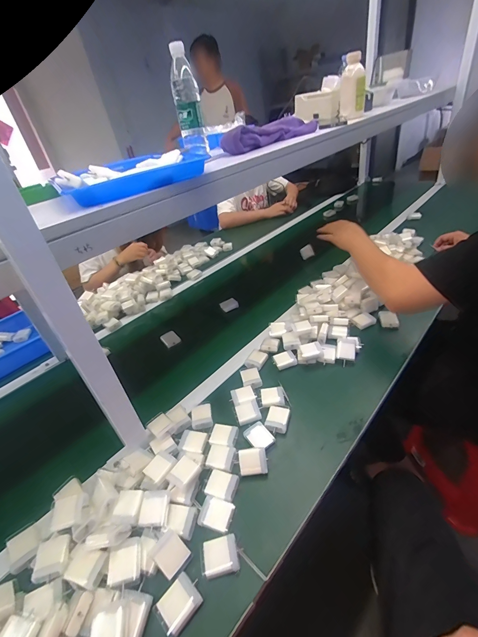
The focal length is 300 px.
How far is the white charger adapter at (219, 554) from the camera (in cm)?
42.4
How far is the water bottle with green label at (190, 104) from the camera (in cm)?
72.9
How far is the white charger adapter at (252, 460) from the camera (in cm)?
51.7
